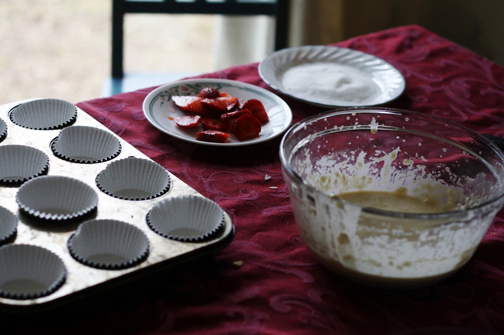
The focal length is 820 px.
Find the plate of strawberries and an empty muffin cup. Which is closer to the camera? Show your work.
Plate of strawberries: at (217, 111), depth ~ 92.3 cm
Empty muffin cup: at (109, 245), depth ~ 71.6 cm
Depths: 71.6 < 92.3
Closer to the camera: empty muffin cup
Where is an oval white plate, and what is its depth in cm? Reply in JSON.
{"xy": [235, 88], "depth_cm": 98.7}
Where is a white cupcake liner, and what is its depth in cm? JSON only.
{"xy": [57, 199], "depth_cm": 75.2}
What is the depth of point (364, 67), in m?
1.087
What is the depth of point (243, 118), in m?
0.889
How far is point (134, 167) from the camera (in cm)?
79.2
